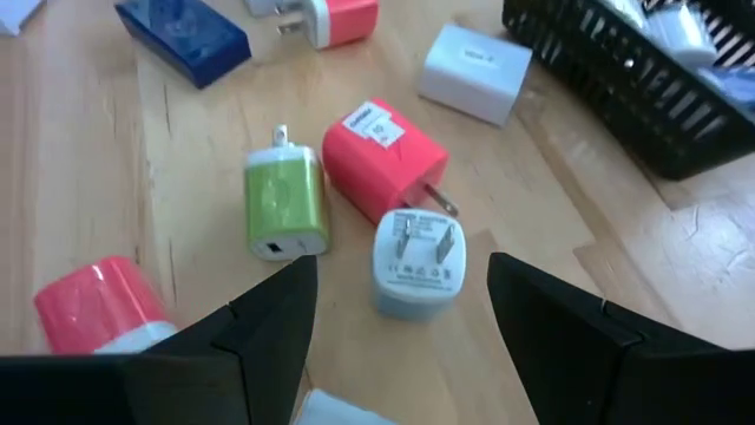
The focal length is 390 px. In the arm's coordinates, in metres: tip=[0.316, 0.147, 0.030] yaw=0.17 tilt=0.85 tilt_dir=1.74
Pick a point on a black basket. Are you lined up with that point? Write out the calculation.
Black basket: pixel (667, 113)
Where the gripper would land if lowered straight down: (410, 289)
Gap right in the image ≈ 0.117 m
Gap up in the image ≈ 0.082 m
Image right, in the arm's axes = (cos(yaw), sin(yaw)) = (cos(0.17), sin(0.17)) = (0.986, 0.169)
Image up, in the arm's axes = (-sin(yaw), cos(yaw)) = (-0.169, 0.986)
Move = gap right × image right + gap up × image up = 0.117 × (0.986, 0.169) + 0.082 × (-0.169, 0.986) = (0.102, 0.101) m
Goal = tip + move = (0.316, 0.147) + (0.102, 0.101) = (0.418, 0.248) m
Distance to move = √(0.102² + 0.101²) = 0.144 m
Lined up (within 0.02 m)? 0.144 ≥ 0.02, so no
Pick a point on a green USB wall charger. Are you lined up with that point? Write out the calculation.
Green USB wall charger: pixel (284, 178)
Where the gripper would land if lowered straight down: (410, 289)
Gap right in the image ≈ -0.044 m
Gap up in the image ≈ 0.040 m
Image right, in the arm's axes = (cos(yaw), sin(yaw)) = (cos(0.17), sin(0.17)) = (0.986, 0.169)
Image up, in the arm's axes = (-sin(yaw), cos(yaw)) = (-0.169, 0.986)
Move = gap right × image right + gap up × image up = -0.044 × (0.986, 0.169) + 0.040 × (-0.169, 0.986) = (-0.050, 0.032) m
Goal = tip + move = (0.316, 0.147) + (-0.050, 0.032) = (0.266, 0.179) m
Distance to move = √((-0.050)² + 0.032²) = 0.059 m
Lined up (within 0.02 m)? 0.059 ≥ 0.02, so no
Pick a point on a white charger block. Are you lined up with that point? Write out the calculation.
White charger block: pixel (476, 64)
Where the gripper would land if lowered straight down: (410, 289)
Gap right in the image ≈ 0.035 m
Gap up in the image ≈ 0.112 m
Image right, in the arm's axes = (cos(yaw), sin(yaw)) = (cos(0.17), sin(0.17)) = (0.986, 0.169)
Image up, in the arm's axes = (-sin(yaw), cos(yaw)) = (-0.169, 0.986)
Move = gap right × image right + gap up × image up = 0.035 × (0.986, 0.169) + 0.112 × (-0.169, 0.986) = (0.016, 0.116) m
Goal = tip + move = (0.316, 0.147) + (0.016, 0.116) = (0.332, 0.263) m
Distance to move = √(0.016² + 0.116²) = 0.117 m
Lined up (within 0.02 m)? 0.117 ≥ 0.02, so no
